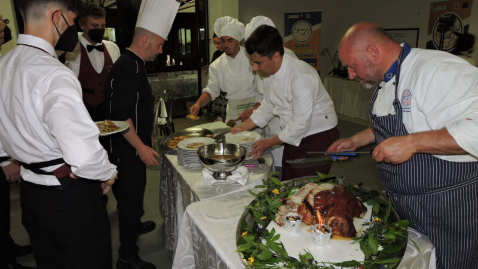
Is it the white plate seen at <194, 140> or the napkin seen at <235, 177> that's farther from the camera?
(a) the white plate
(b) the napkin
(a)
Compared to 0.35 m, is the stainless steel bowl wider?
(a) Yes
(b) No
(b)
The black face mask seen at <67, 37> is how far from the large silver platter seen at <186, 133>?
(a) 1.3 m
(b) 2.0 m
(a)
